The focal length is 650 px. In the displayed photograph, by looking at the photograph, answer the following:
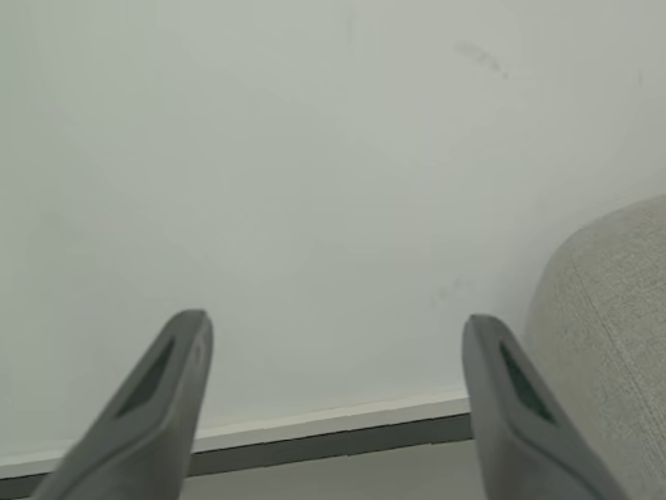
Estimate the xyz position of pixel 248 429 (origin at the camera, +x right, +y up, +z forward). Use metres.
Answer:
(-0.104, -0.216, 0.759)

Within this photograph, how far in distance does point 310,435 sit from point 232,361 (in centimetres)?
13.1

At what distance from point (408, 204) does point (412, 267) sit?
0.07m

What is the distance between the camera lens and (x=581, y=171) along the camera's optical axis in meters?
0.59

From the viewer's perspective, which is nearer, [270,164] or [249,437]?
[270,164]

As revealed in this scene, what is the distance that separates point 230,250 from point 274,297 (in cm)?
7.0

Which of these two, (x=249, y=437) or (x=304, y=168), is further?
(x=249, y=437)

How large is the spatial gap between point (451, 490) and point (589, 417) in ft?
1.28

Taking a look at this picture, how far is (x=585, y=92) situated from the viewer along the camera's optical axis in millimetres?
559

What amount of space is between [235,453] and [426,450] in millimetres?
237

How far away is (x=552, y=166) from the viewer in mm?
592

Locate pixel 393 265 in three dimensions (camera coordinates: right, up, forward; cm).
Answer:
(6.0, -1.6, 65.0)

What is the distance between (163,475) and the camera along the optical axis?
8.5 cm

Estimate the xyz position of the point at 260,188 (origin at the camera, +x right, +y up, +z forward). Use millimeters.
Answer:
(-72, 59, 620)

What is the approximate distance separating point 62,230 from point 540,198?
1.562 ft

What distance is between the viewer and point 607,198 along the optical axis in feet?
1.98

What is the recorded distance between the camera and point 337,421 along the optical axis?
0.74 m

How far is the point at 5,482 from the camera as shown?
2.710ft

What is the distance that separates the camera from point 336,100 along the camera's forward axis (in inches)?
22.74

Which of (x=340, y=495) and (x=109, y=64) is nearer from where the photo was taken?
(x=109, y=64)

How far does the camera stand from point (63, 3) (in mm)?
555
